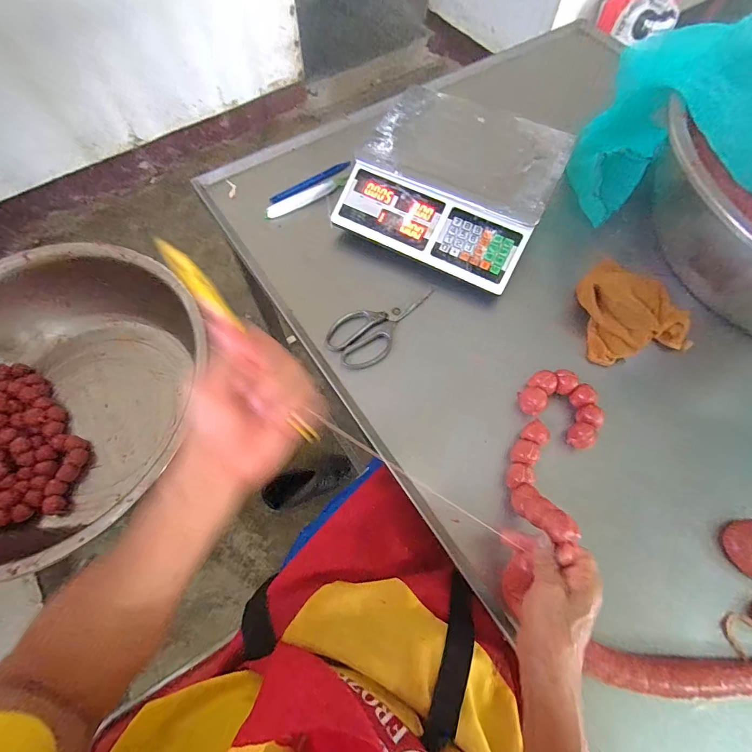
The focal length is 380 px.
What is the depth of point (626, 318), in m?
0.59
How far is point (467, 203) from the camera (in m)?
0.62
